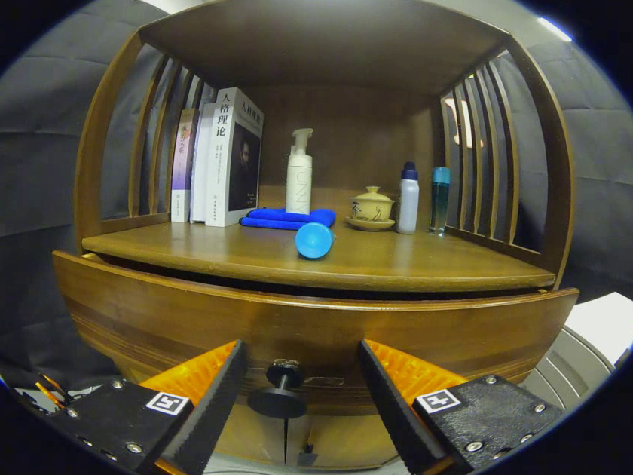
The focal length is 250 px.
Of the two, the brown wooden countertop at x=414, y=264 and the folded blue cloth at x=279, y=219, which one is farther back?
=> The folded blue cloth.
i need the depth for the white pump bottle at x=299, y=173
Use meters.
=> 0.410 m.
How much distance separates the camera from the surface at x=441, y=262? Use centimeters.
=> 22.1 cm.
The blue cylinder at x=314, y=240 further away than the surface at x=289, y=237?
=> Nope.
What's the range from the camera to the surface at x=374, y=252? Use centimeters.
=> 25.5 cm.
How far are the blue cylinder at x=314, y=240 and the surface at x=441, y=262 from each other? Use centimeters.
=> 12.9 cm.
